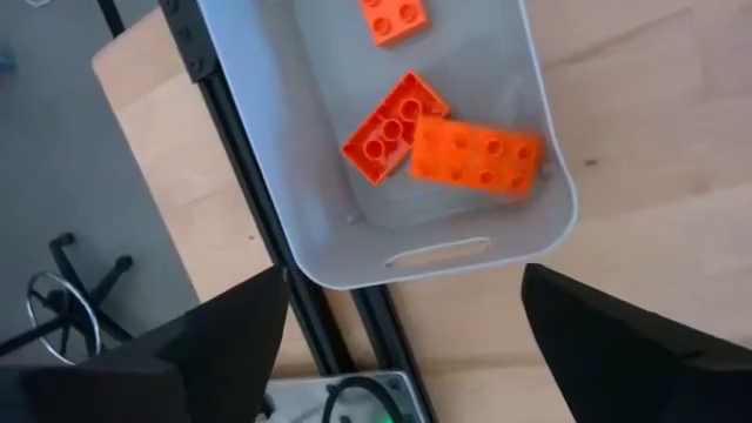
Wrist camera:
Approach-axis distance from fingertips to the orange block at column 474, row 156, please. Roughly 104 millimeters.
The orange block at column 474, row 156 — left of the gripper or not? No.
